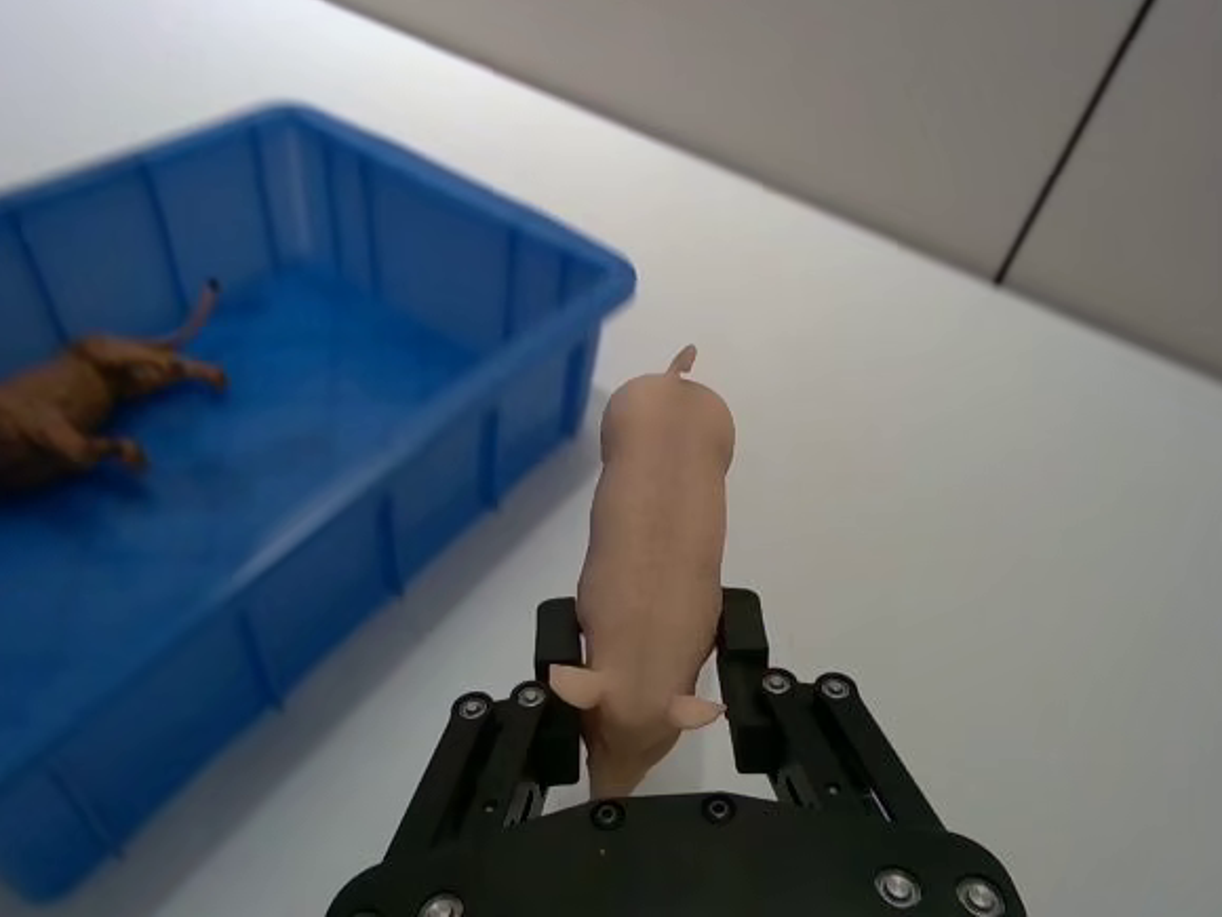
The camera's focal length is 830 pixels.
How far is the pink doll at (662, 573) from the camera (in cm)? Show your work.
Physical span ≈ 2.8 cm
Endpoints: (583, 569), (722, 576)
Span in pixels = √((722 - 583)² + (576 - 569)²) = 139 px
Depth = focal length · physical span / span in pixels = 830 · 2.8 / 139 = 16.7 cm
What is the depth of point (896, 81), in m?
0.440
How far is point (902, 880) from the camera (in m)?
0.099
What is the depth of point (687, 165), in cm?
51.2
